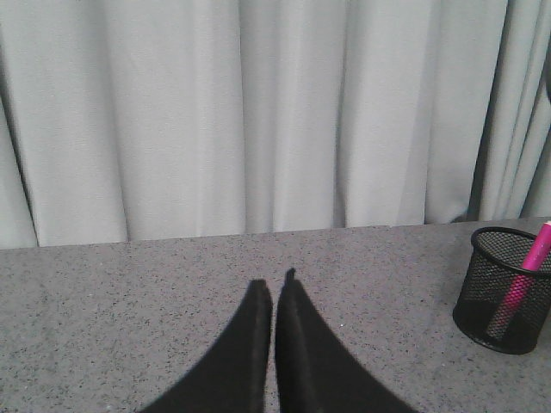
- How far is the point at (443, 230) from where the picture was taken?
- 64.4 centimetres
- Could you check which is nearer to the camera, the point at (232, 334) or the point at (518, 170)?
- The point at (232, 334)
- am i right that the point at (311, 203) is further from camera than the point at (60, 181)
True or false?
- True
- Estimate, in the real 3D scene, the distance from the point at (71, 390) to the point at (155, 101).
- 32.3 centimetres
